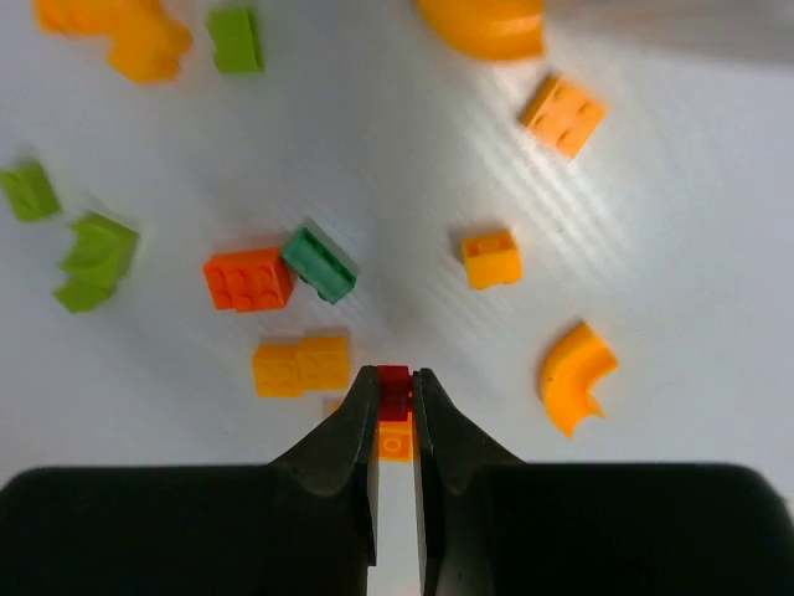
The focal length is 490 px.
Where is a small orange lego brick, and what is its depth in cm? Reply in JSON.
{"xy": [563, 114], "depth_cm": 12.7}
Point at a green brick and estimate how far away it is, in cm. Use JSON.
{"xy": [26, 185], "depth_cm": 14.1}
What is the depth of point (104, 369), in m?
0.179
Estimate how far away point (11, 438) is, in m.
0.197
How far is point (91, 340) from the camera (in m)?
0.174
